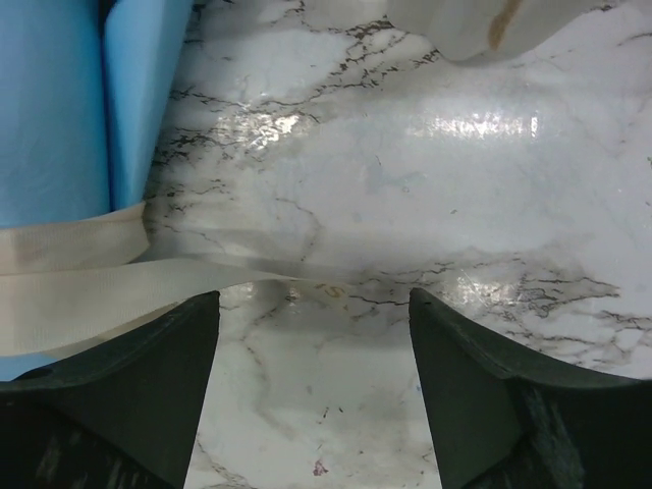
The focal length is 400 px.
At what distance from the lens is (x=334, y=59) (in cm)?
15.3

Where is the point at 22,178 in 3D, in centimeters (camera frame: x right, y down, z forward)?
(-9.5, -2.1, 12.3)

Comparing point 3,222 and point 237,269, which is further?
point 237,269

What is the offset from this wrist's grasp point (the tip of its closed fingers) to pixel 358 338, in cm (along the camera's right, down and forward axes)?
(1.9, 2.1, 2.7)

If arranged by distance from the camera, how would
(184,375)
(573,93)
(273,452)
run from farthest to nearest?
(273,452) → (573,93) → (184,375)

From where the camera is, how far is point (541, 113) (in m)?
0.150

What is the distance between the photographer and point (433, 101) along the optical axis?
0.153 metres

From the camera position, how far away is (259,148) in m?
0.163

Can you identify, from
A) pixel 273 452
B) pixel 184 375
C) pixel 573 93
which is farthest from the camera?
pixel 273 452

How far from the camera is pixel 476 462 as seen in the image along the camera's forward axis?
8.3cm

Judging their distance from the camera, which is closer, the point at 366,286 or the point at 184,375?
the point at 184,375

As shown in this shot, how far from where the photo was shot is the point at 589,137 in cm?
15.0

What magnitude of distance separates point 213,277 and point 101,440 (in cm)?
9.8

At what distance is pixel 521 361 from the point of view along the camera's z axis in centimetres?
7.9

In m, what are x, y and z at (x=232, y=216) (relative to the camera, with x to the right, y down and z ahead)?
(-0.041, -0.013, 0.170)

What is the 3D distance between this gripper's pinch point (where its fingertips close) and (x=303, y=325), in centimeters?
3.2

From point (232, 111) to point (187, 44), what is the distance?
0.031 metres

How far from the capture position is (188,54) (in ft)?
0.518

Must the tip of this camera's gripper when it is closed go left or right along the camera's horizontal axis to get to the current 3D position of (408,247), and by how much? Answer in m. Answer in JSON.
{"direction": "right", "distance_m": 0.039}

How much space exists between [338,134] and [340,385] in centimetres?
11.0

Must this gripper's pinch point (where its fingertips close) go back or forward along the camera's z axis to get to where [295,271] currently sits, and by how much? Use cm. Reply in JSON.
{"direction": "forward", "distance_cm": 2.3}

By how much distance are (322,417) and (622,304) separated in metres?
0.137

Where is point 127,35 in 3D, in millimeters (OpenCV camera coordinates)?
(-65, -68, 128)

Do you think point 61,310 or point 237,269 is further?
point 237,269

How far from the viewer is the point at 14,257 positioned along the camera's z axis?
0.120 meters

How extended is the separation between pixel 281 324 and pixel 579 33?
6.37 inches

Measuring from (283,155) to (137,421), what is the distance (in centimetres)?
11.0
